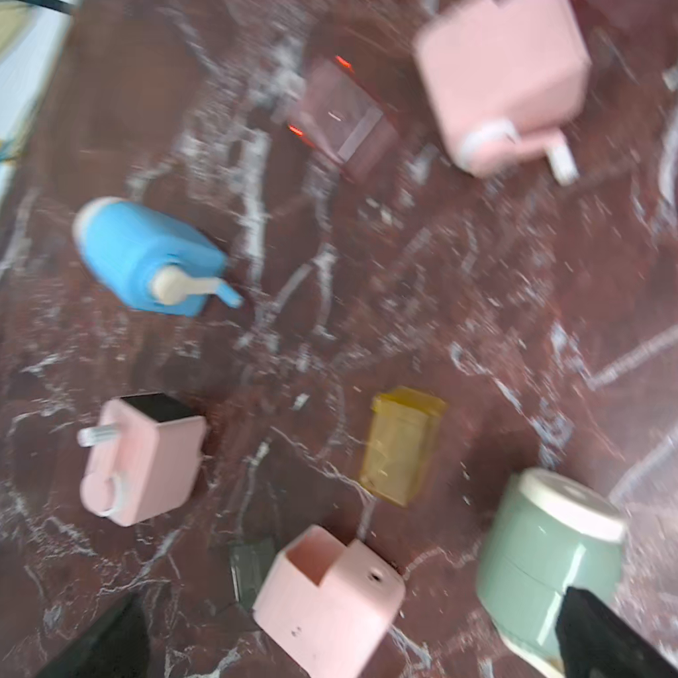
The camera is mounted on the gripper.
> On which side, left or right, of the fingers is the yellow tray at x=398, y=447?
Right.
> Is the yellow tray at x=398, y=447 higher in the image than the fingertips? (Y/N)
Y.
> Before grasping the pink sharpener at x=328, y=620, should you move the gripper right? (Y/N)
N.
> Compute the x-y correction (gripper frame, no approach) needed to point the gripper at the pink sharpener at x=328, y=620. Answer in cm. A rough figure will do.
Left 2 cm, down 17 cm.
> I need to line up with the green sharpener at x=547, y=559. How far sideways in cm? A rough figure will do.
Right 9 cm.
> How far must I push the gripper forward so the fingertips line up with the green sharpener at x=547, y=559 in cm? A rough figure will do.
Around 8 cm.
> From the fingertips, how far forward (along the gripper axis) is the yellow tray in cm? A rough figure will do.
Around 15 cm.
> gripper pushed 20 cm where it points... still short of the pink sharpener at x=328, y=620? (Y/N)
N.
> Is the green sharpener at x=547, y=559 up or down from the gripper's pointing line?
Down.
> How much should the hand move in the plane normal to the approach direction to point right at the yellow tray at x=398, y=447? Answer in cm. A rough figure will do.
Right 3 cm, down 8 cm.
